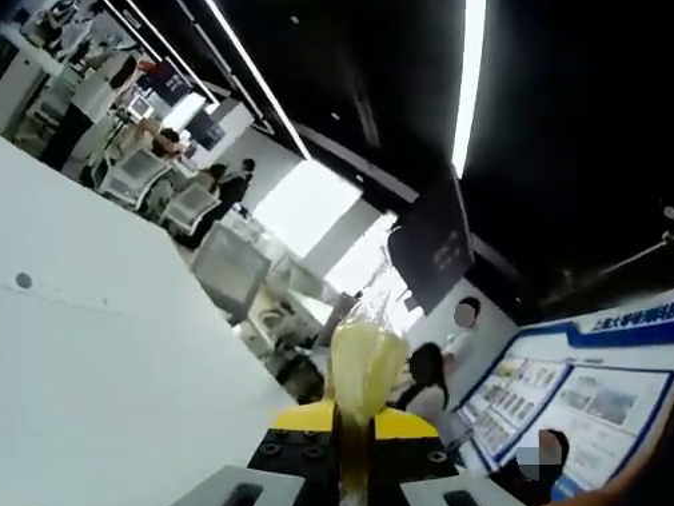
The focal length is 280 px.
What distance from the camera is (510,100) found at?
1.493m

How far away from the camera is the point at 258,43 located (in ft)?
9.426

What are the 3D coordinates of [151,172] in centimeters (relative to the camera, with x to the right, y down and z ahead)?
(-154.3, -68.0, 190.8)

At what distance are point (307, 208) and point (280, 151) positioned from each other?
4.755 ft

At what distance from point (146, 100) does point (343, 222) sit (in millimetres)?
3440

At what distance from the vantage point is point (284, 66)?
3.079 metres

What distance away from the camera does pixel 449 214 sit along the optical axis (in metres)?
0.884

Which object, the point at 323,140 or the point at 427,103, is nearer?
the point at 427,103

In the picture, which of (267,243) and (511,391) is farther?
(267,243)

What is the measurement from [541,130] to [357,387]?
2.191 metres

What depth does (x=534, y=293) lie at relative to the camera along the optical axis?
2738mm

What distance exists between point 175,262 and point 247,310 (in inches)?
24.97

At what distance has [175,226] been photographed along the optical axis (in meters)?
2.718

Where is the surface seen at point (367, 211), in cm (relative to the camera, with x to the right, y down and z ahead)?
(49.6, -67.4, 456.3)

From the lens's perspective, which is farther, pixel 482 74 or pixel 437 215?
pixel 482 74

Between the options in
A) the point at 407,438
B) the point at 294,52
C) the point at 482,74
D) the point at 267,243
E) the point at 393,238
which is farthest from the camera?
the point at 267,243

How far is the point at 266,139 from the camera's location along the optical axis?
17.685 ft

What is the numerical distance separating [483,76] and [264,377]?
178.9 centimetres

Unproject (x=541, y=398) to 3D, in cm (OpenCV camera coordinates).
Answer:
(159.3, 112.9, 156.6)

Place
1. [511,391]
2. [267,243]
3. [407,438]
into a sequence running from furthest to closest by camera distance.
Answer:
[267,243] → [511,391] → [407,438]

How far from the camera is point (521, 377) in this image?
218.3cm

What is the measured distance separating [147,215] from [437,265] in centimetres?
276.8

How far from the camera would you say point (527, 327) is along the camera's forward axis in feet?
9.852
